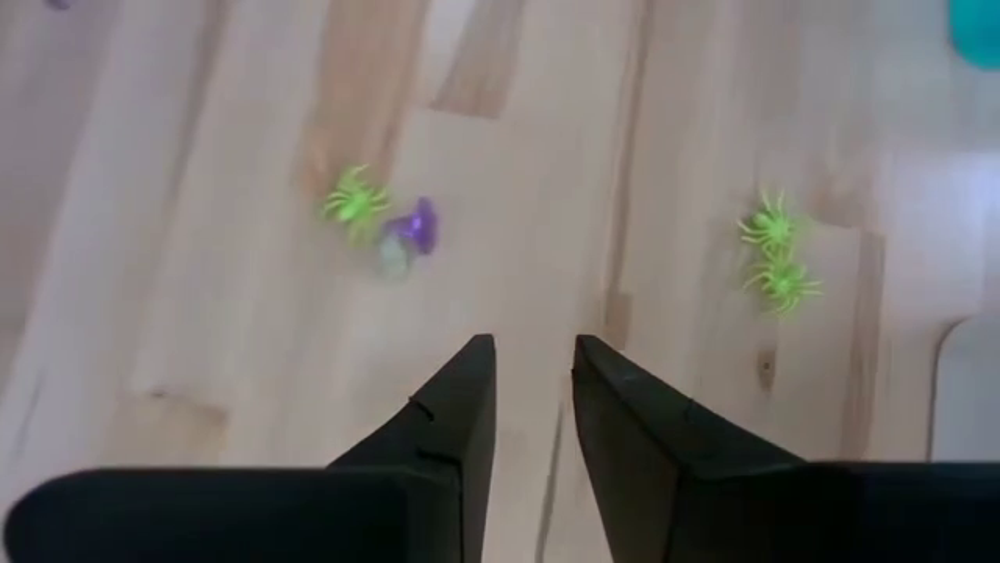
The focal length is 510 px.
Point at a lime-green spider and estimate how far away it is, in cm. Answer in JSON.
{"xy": [355, 202], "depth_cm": 21.4}
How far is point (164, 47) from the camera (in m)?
0.221
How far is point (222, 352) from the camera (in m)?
0.206
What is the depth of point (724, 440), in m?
0.064
